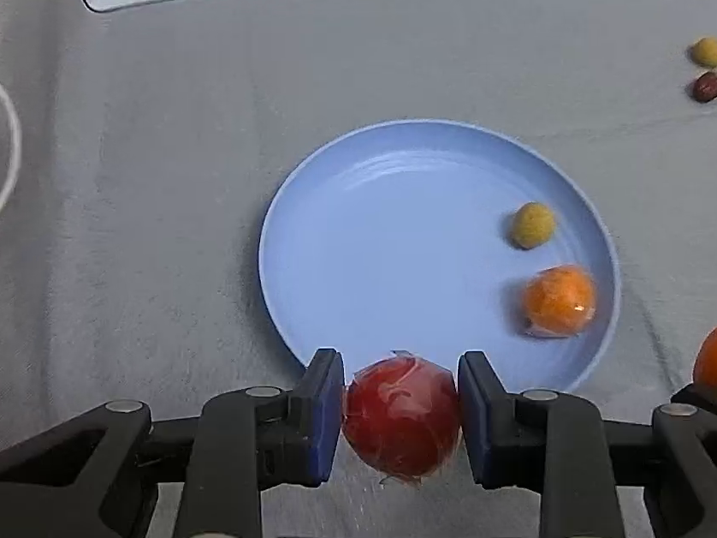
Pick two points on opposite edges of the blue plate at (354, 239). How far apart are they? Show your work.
Actual size ~ 20.3 cm
Opposite edges: (260, 238), (619, 267)
Apparent size = sqrt((619 - 260)**2 + (267 - 238)**2) = 360 px
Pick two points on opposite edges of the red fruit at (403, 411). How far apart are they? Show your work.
Actual size ~ 2.8 cm
Opposite edges: (383, 474), (421, 358)
Apparent size = sqrt((421 - 383)**2 + (474 - 358)**2) = 122 px
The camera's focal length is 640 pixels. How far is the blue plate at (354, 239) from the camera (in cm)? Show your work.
Depth = focal length * actual size / apparent size = 640 * 20.3 / 360 = 36.1 cm
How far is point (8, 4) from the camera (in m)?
0.31
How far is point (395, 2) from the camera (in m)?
0.51
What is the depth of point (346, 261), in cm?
35.6
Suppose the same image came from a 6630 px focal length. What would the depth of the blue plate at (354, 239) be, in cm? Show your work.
Depth = focal length * actual size / apparent size = 6630 * 20.3 / 360 = 373.9 cm
